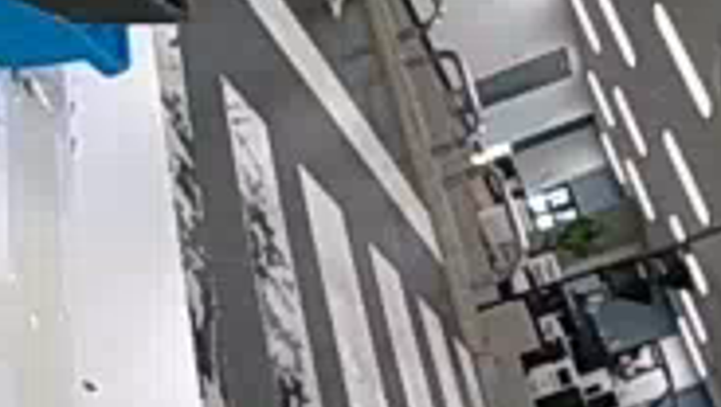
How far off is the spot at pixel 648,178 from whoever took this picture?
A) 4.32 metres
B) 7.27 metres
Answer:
B) 7.27 metres
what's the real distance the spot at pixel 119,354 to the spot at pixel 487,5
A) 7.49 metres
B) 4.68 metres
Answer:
A) 7.49 metres
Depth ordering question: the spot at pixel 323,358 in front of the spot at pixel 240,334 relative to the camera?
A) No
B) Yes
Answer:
A) No
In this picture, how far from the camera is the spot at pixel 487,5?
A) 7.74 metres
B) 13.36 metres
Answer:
A) 7.74 metres
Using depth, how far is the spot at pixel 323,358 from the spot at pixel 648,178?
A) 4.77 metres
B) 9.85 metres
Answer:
A) 4.77 metres
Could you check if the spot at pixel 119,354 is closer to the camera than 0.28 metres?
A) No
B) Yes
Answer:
A) No
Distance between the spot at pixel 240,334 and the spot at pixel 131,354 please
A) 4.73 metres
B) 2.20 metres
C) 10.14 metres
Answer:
B) 2.20 metres
